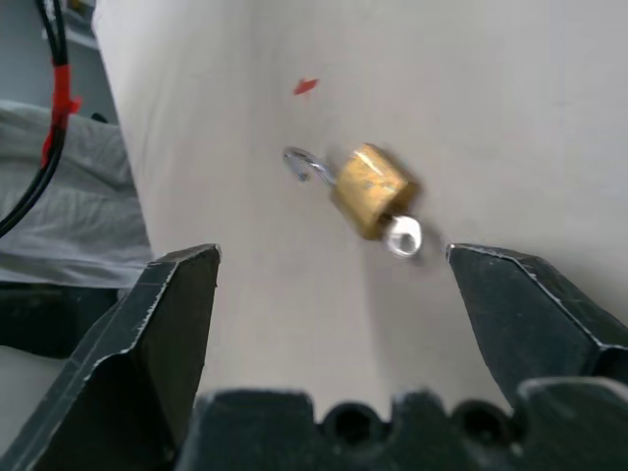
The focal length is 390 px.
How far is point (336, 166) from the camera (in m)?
0.142
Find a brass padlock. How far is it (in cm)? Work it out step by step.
Position in the image: (374, 193)
Edges: (341, 211), (388, 160)
Apparent size = sqrt((388 - 341)**2 + (211 - 160)**2) = 69 px
Real size ~ 2.3 cm
Distance = focal length * real size / apparent size = 390 * 2.3 / 69 = 13.0 cm
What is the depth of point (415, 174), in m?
0.118
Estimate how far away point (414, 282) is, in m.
0.114
